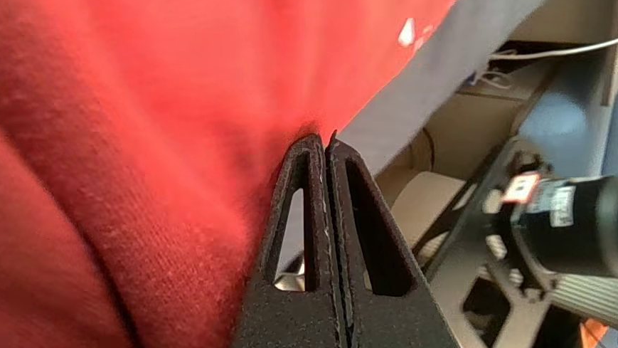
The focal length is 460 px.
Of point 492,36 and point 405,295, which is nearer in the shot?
point 405,295

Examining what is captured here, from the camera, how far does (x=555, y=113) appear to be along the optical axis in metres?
1.05

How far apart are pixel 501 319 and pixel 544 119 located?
79.2cm

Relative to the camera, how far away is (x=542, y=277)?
0.40m

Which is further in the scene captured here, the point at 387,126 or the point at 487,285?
the point at 487,285

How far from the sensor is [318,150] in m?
0.12

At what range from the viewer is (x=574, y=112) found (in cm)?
104.1

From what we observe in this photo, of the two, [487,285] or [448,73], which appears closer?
[448,73]

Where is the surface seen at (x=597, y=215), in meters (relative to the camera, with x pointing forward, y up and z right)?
(0.356, -0.030, 0.213)

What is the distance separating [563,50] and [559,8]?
89 mm

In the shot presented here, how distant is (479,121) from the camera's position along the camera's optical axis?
1156mm

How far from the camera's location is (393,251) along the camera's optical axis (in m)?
0.10

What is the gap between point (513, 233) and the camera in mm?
390

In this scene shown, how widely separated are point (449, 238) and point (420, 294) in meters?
0.29

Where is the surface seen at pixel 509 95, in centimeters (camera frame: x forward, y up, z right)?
(115.0, 19.3, 48.5)

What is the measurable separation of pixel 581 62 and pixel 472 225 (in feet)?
3.00

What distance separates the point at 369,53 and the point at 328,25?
0.02 meters

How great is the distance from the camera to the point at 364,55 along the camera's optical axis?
0.490ft

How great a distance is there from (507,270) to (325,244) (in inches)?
13.91

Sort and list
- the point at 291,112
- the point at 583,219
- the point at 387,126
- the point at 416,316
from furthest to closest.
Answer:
the point at 583,219
the point at 387,126
the point at 291,112
the point at 416,316

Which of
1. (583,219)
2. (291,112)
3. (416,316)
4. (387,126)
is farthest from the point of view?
(583,219)

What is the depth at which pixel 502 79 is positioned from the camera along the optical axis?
1193 mm

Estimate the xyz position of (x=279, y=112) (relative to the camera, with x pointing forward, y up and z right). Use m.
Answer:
(0.122, 0.016, -0.008)
